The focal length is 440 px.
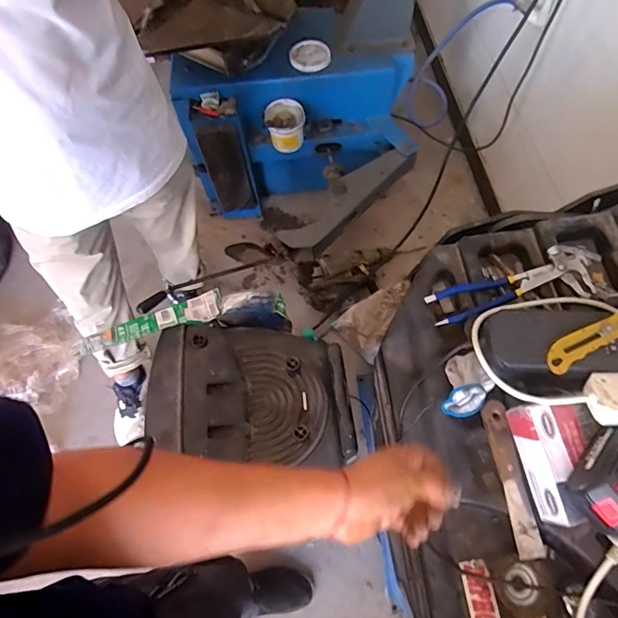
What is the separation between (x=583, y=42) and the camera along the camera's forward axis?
106.8cm

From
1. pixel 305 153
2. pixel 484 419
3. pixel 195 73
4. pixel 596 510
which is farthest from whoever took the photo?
pixel 305 153

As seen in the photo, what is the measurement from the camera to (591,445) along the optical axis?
1.709 feet

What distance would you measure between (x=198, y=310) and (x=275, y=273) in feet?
2.587

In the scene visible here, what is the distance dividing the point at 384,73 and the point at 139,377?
119.2cm

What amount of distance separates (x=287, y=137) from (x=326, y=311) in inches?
22.55

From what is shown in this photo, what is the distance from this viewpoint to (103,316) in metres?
1.129

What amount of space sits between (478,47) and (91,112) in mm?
1419

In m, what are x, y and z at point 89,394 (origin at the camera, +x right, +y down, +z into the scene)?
(-0.763, 0.296, 1.596)

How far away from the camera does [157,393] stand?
0.802m

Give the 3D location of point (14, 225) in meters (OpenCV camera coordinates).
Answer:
(-0.557, -0.159, 0.874)

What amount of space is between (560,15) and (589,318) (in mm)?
969

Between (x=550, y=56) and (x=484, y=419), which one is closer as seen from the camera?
(x=484, y=419)

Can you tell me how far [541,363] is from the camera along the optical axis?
0.546 metres

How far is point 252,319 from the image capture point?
94.6cm

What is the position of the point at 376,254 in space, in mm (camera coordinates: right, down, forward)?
(246, -196, 1590)

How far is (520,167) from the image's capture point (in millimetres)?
1413

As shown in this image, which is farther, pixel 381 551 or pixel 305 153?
pixel 305 153

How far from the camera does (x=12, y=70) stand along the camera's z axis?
0.637 m

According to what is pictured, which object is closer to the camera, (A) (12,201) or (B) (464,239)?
(B) (464,239)

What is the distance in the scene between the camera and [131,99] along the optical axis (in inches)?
30.26

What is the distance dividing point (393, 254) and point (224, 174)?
25.50 inches

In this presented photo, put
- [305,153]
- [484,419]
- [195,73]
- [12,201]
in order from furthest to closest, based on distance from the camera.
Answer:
1. [305,153]
2. [195,73]
3. [12,201]
4. [484,419]
